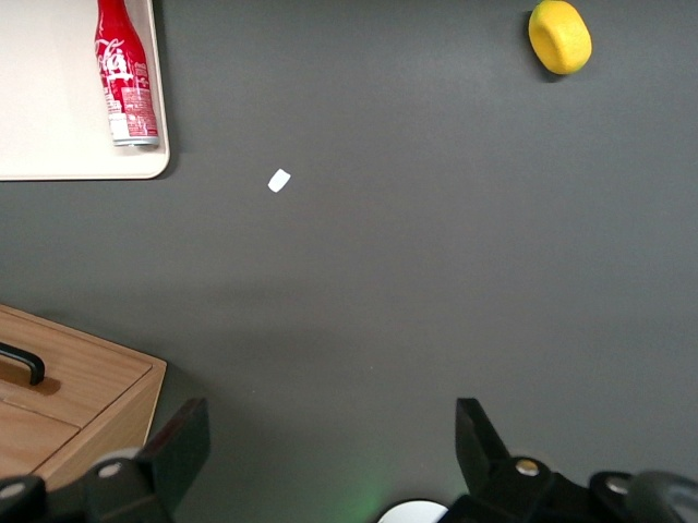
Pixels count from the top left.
depth from camera for the tray at pixel 55,110
Measure in cm.
=> 53.1 centimetres
Guess how far the spot at pixel 662,234 is from the lens. Measure in cm.
=> 54.5 centimetres
Distance of the spot at pixel 588,201 from the lens (cm)?
=> 53.7 centimetres
Say the depth of the spot at pixel 100,440. Measure in cm.
=> 48.0 centimetres
i need the depth for the spot at pixel 658,445
Measure in cm.
=> 61.6 centimetres
Can you tell how far the spot at pixel 5,363 is from the camera (cm)?
=> 50.0 centimetres
Estimate the true distance between the spot at pixel 5,363 and the tray at pixel 55,110. Measure in cm.
=> 31.9 centimetres
